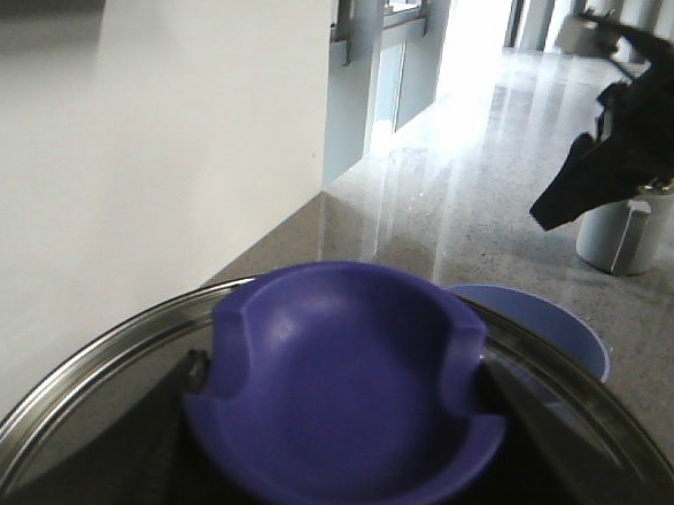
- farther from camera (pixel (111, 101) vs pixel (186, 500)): Pixel (111, 101)
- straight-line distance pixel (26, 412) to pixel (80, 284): 0.304 m
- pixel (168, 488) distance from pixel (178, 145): 0.449 m
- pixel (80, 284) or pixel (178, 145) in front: Pixel (80, 284)
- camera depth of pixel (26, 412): 0.153 m
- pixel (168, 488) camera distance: 0.094 m
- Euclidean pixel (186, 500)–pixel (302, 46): 0.643 m
